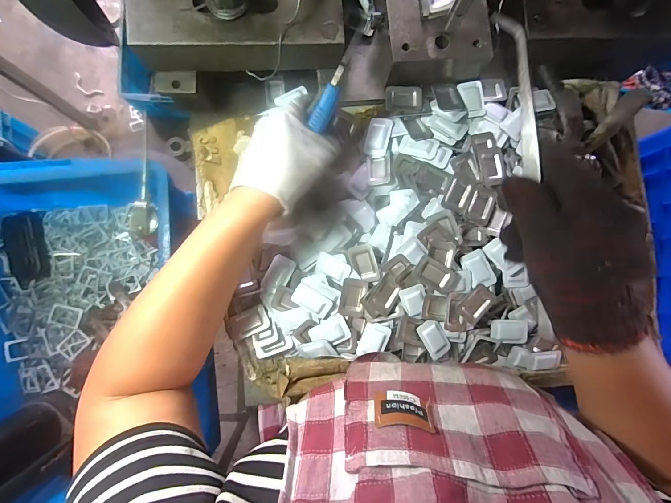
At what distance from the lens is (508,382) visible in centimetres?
26.7

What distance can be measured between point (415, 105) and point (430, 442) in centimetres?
31.9

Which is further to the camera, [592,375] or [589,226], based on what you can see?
[592,375]

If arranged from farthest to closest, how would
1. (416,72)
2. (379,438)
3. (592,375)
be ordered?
(416,72) > (592,375) > (379,438)

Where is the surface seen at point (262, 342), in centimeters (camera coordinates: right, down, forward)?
(-7.7, 9.6, 32.9)

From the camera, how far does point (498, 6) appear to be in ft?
1.063

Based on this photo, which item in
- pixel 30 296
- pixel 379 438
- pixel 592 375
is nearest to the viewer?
pixel 379 438

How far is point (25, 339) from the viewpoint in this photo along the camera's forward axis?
53.5cm

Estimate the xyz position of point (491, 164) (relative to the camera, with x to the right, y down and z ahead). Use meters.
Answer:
(0.166, -0.093, 0.329)

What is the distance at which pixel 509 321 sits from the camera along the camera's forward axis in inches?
13.41

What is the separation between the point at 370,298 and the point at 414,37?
0.857ft

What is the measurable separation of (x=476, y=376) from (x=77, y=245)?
646 millimetres

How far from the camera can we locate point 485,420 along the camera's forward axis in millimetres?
230

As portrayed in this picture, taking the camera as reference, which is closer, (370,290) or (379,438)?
(379,438)

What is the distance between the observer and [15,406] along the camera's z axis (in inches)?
20.26

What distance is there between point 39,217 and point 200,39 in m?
0.473

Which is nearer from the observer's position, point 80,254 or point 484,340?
point 484,340

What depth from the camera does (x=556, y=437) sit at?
0.702 feet

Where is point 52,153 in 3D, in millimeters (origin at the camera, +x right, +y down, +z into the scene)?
(-984, -341, 1077)

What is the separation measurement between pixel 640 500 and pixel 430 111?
34.9 centimetres

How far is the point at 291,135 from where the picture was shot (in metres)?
0.261

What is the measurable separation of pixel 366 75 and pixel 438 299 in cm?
26.1

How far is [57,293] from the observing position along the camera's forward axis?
0.529m
